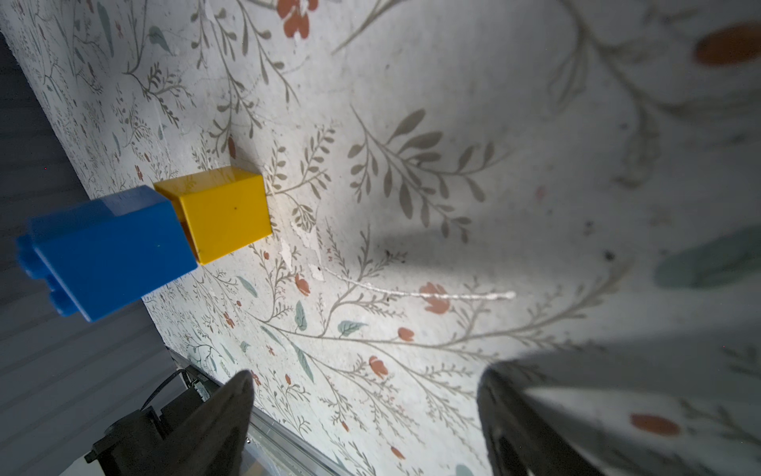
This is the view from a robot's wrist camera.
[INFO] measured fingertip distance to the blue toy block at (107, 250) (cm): 10.6
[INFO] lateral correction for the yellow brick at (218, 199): left
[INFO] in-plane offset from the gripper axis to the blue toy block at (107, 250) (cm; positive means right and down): -9.6, -3.9
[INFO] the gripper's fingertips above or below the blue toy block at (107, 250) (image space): below
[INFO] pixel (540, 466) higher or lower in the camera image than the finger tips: lower
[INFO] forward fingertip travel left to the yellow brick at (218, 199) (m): 0.054
